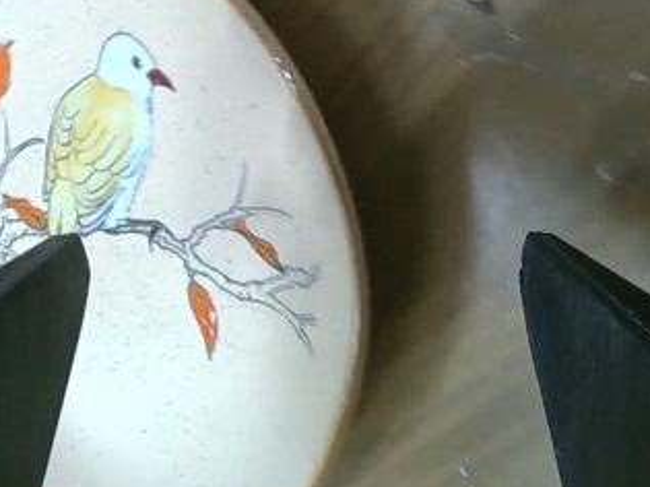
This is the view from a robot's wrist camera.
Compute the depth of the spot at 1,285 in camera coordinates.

The range from the camera to the spot at 1,285 is 119 mm.

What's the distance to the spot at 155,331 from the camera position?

From the lens, the spot at 155,331 is about 239 mm away.

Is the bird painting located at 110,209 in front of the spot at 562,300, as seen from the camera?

No.

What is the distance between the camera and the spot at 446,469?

The estimated depth of the spot at 446,469 from the camera is 206 mm.

